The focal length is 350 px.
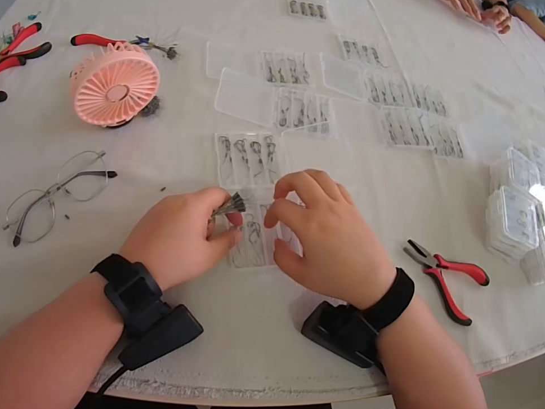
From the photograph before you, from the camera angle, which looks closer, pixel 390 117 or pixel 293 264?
pixel 293 264

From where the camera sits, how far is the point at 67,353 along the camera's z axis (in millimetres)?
194

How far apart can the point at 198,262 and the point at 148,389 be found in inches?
4.78

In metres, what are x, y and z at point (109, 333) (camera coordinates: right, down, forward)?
(-0.119, 0.097, 0.224)

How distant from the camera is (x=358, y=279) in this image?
256 millimetres

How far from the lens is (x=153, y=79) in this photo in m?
0.304

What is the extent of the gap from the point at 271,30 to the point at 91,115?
0.310 meters

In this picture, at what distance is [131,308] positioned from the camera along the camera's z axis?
22.5 cm

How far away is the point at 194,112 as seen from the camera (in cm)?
37.9

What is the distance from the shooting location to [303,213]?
0.900ft

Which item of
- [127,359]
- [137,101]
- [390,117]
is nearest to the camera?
[127,359]

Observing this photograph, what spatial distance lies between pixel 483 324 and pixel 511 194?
171 mm

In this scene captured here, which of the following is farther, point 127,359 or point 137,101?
point 137,101

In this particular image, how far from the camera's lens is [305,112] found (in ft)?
1.354

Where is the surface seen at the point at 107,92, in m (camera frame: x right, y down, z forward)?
(-0.150, -0.102, 0.279)

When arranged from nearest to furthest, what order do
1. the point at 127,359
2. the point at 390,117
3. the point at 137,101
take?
the point at 127,359, the point at 137,101, the point at 390,117

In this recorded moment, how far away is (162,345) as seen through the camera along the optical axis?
24.6cm

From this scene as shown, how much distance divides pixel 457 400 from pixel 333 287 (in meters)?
0.158

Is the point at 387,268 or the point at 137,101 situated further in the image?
the point at 137,101

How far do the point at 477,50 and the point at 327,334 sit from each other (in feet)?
2.326

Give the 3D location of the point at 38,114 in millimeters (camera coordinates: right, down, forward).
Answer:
(-279, -107, 335)

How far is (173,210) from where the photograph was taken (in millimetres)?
258

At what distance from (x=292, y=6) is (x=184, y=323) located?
0.519 metres
